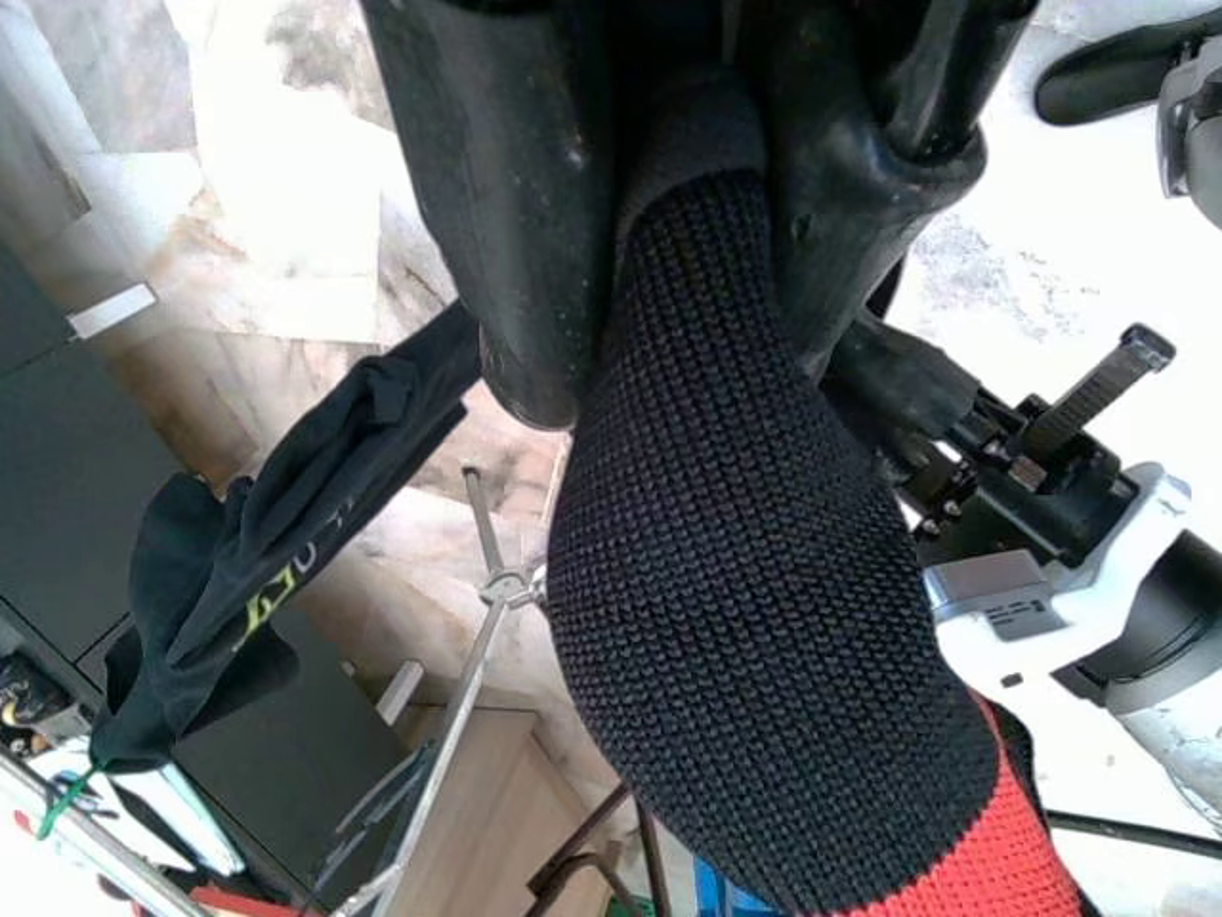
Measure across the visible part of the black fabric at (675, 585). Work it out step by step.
Physical size ≈ 3.0 cm
Edge pixels: (554, 636), (891, 496)
Size in the image = sqrt((891 - 554)^2 + (636 - 496)^2) = 365 px
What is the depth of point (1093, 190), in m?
0.699
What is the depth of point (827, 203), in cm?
6.2
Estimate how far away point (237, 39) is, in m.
0.887
